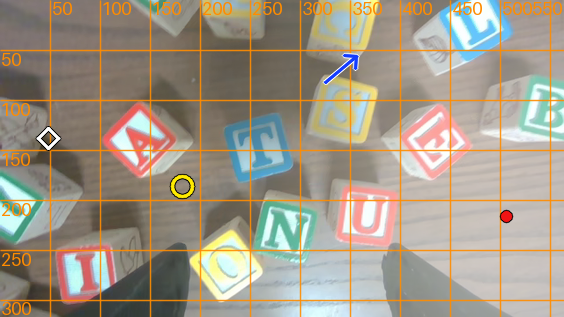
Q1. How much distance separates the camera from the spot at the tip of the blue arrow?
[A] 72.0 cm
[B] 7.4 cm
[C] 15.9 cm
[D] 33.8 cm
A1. [C] 15.9 cm

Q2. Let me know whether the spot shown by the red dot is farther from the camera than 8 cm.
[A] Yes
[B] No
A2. [A] Yes

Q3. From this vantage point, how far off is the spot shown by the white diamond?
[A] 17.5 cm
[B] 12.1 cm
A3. [A] 17.5 cm

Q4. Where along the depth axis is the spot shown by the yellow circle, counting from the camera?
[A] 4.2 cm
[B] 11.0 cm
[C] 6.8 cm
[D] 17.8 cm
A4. [D] 17.8 cm

